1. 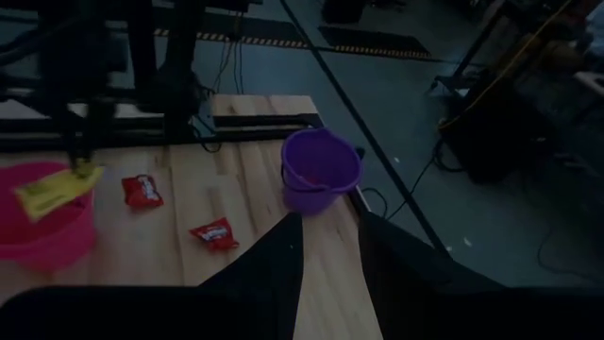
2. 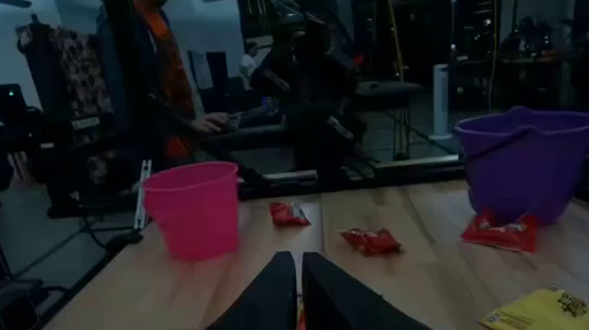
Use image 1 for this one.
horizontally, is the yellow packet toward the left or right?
left

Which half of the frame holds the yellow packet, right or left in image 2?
right

